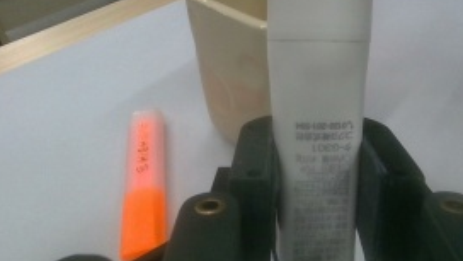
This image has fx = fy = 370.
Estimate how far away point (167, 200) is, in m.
0.233
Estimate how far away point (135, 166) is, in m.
0.237
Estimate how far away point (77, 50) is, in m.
0.365
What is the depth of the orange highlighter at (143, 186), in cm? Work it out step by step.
Physical size: about 2.2 cm
Endpoints: (126, 186), (164, 186)
Apparent size = 164 - 126 = 38 px
Distance = focal length * physical size / apparent size = 370 * 2.2 / 38 = 21.4 cm
